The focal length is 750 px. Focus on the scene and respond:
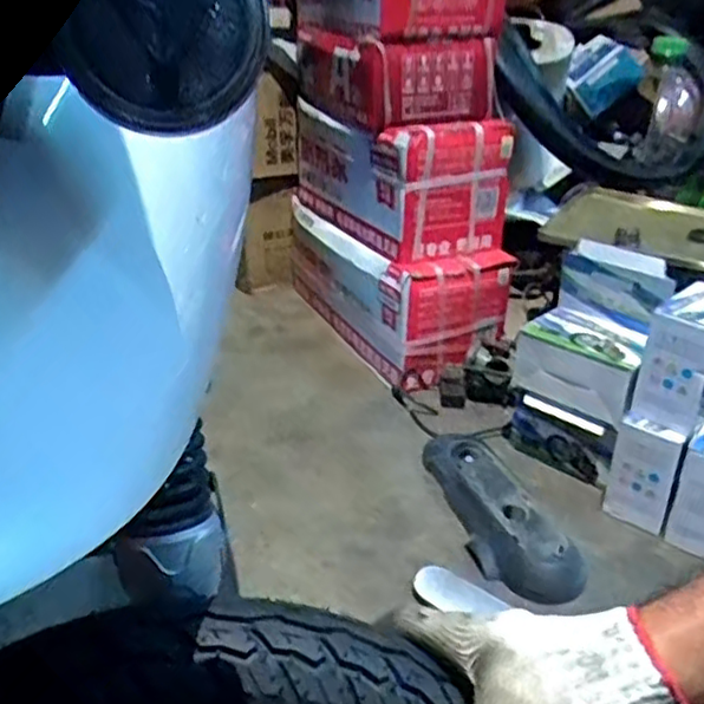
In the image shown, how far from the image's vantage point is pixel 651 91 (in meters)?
1.53

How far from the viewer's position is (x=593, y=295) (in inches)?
41.76

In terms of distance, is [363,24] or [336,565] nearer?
[336,565]

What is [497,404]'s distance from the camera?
1.22 metres

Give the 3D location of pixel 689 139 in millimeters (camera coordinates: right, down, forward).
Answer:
(697, -438, 1545)

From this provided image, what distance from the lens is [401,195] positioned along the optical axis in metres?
1.17

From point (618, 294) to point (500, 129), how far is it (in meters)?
0.35

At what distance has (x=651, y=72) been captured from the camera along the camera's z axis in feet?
4.75

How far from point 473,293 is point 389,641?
3.035 feet

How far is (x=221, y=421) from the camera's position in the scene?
1.17 meters

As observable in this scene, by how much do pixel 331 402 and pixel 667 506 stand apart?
54.2 cm

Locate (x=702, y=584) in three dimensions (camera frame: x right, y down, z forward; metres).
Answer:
(0.148, 0.098, 0.315)

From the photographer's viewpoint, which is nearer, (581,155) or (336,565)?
(336,565)

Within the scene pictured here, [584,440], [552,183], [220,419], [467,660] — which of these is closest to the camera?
[467,660]

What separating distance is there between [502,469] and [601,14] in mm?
1269

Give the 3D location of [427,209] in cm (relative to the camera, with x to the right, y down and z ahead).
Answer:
(12.1, -22.9, 120.1)

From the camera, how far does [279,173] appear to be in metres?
1.54

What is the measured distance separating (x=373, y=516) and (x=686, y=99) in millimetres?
1095

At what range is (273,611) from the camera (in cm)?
33.6

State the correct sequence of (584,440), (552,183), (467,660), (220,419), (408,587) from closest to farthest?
(467,660)
(408,587)
(584,440)
(220,419)
(552,183)

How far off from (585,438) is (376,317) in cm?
42.4

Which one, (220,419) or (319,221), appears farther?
(319,221)

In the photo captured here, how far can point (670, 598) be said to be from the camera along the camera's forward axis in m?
0.32
